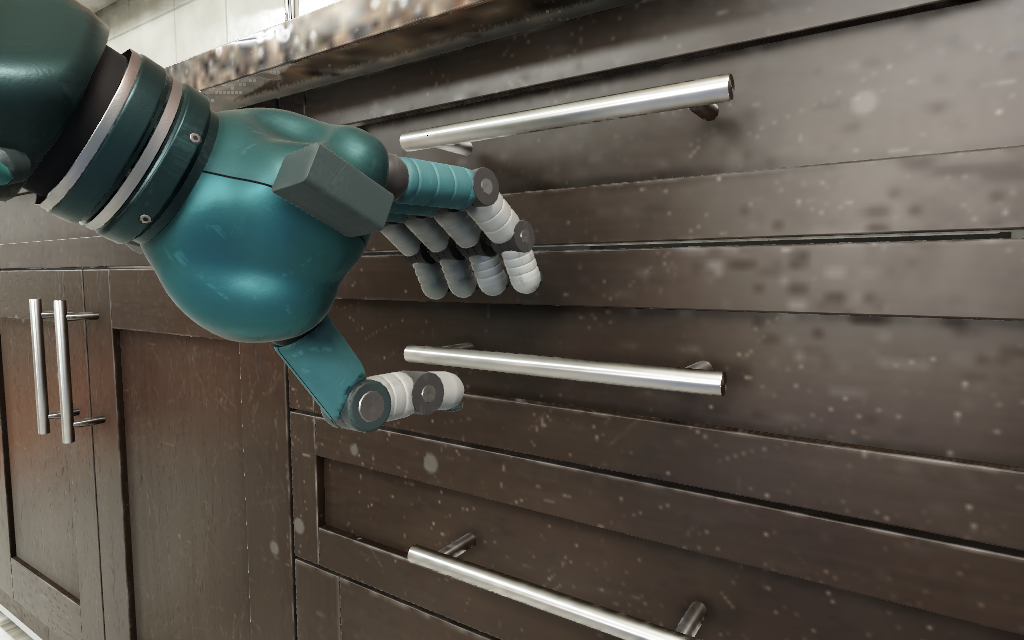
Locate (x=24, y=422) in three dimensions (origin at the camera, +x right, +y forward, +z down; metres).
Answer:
(-0.742, 0.906, 0.156)

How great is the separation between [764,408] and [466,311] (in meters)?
0.203

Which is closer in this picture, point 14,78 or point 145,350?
point 14,78

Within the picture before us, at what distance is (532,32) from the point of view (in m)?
0.366

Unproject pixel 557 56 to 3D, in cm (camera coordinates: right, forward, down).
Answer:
(2.7, 35.8, -15.8)

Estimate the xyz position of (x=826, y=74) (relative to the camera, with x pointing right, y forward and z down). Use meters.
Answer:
(0.152, 0.288, -0.119)

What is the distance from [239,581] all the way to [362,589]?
19.8cm

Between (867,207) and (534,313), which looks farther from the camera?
(534,313)

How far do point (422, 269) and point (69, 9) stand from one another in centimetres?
19.1

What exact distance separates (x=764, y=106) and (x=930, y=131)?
74mm

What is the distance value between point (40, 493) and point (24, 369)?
0.613 ft

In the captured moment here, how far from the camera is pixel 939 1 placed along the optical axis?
25.6 cm

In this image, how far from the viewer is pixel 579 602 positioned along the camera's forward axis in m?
0.330

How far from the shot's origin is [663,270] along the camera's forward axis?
331mm

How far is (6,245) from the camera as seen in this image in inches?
34.49

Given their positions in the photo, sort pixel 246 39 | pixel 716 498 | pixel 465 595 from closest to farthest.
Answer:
pixel 716 498
pixel 465 595
pixel 246 39

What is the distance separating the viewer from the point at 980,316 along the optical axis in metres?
0.255

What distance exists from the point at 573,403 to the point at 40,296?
82.1cm

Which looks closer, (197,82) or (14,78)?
(14,78)

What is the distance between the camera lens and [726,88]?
0.868 ft

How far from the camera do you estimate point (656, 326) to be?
0.344 meters

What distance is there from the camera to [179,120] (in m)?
0.187

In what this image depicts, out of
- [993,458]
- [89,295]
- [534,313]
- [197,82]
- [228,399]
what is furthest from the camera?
[89,295]
